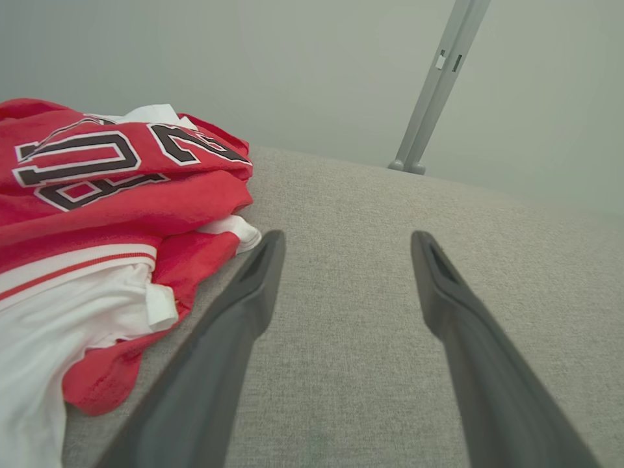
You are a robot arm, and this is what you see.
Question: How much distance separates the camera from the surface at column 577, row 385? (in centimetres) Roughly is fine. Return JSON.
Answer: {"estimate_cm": 20}

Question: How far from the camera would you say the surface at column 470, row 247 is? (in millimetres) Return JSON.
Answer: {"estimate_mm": 300}

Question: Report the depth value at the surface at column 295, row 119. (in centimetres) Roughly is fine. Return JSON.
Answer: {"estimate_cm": 69}

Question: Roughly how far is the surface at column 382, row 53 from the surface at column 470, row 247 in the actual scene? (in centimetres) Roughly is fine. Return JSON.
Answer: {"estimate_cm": 49}

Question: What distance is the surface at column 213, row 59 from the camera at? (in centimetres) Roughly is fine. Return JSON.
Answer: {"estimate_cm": 60}

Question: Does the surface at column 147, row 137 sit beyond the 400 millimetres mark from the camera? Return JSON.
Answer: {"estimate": false}

